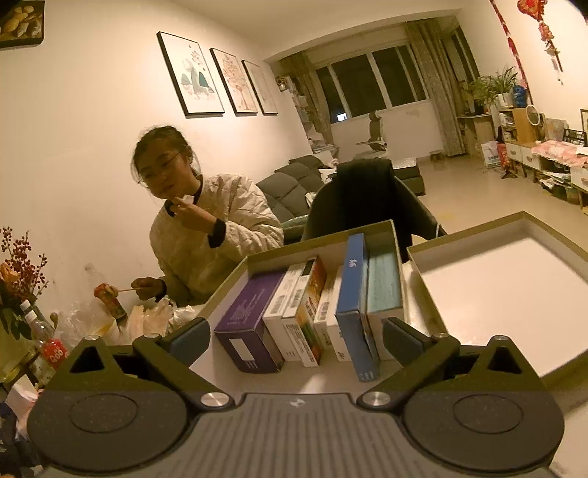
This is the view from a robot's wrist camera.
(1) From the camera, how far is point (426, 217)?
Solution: 814 mm.
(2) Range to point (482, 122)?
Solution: 2938 mm.
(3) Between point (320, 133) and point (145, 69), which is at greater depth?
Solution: Point (320, 133).
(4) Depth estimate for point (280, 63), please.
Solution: 3401 mm.
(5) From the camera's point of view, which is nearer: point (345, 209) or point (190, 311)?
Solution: Point (190, 311).
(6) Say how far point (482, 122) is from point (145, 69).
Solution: 4038 mm.
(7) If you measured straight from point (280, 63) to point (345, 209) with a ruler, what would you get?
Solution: 3665 mm.
